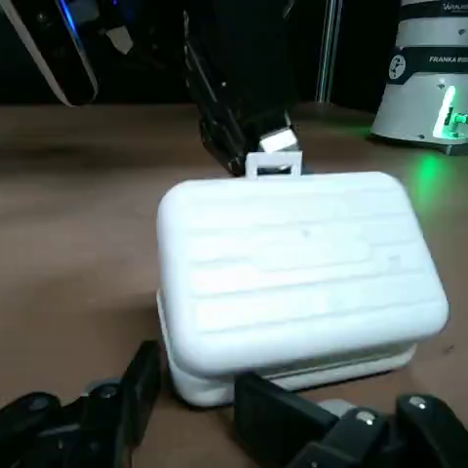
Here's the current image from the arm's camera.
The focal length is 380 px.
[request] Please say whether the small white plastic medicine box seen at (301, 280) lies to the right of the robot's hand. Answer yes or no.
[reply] Yes
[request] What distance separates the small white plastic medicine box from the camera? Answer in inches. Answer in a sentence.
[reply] Along the camera's viewing axis, the small white plastic medicine box is 5 inches out.
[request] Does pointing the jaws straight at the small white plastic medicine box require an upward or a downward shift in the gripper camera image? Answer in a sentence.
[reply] Seen from the hand camera, aiming at the small white plastic medicine box calls for a shift up.
